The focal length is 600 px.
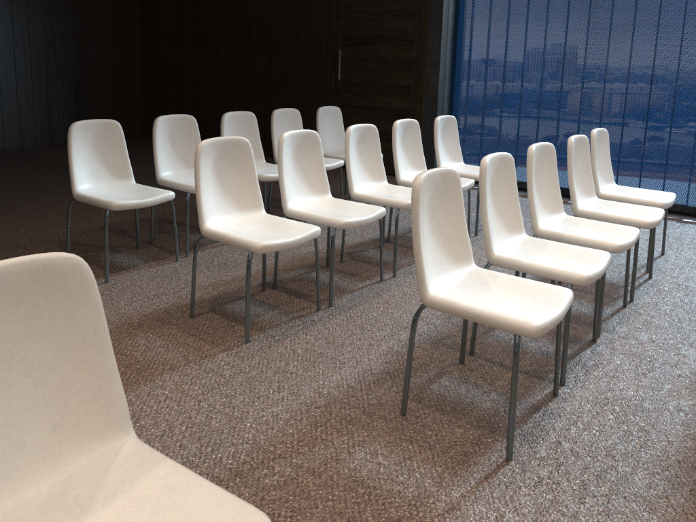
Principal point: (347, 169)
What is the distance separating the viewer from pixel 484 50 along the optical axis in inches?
255

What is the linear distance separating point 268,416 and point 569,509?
1.05 metres

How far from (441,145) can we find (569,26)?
2.06 metres

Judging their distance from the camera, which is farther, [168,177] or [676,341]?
[168,177]

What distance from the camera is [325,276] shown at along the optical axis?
3.66 metres

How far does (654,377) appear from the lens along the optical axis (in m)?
2.57

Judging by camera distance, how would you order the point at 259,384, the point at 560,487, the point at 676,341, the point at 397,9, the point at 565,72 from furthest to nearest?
the point at 397,9
the point at 565,72
the point at 676,341
the point at 259,384
the point at 560,487

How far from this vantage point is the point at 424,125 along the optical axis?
22.2 ft

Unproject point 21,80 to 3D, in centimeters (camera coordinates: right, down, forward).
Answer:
(-453, -123, 826)

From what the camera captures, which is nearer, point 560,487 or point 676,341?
point 560,487

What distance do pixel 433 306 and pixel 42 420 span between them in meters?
1.32

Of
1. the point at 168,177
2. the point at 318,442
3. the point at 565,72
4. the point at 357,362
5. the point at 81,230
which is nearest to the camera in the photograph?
the point at 318,442

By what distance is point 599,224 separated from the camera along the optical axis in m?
3.27

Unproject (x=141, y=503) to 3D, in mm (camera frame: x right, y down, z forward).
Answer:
(-390, 631, 1122)

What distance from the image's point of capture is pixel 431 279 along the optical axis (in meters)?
2.25

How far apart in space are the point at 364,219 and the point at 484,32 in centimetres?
387

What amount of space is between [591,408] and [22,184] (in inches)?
223

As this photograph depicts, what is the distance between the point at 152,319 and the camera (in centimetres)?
299

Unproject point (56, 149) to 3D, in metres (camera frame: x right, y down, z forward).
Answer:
(-4.06, -0.27, 8.31)

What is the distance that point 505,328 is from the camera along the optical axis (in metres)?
1.98

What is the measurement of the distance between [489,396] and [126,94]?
28.1ft

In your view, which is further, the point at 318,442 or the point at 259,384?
the point at 259,384

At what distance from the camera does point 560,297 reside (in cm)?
220
